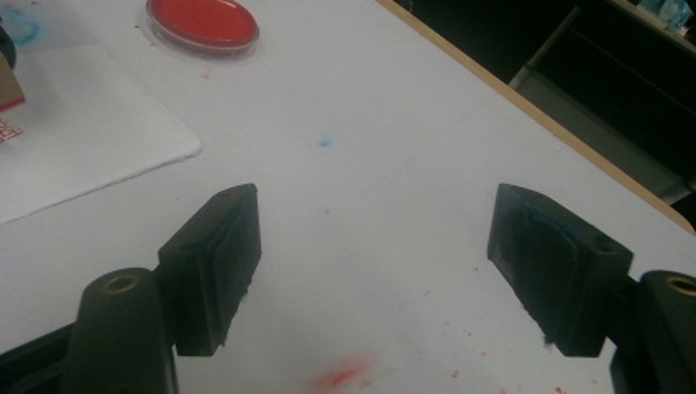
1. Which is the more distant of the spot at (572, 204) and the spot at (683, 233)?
spot at (683, 233)
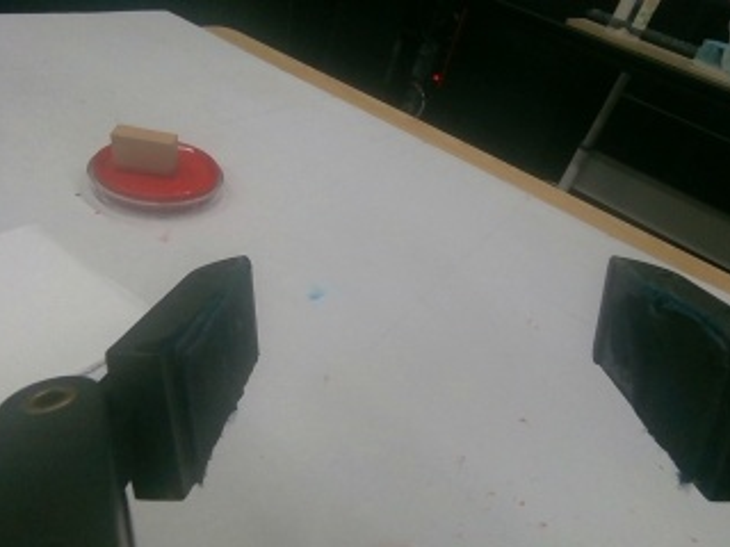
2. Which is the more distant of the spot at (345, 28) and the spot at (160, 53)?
spot at (345, 28)
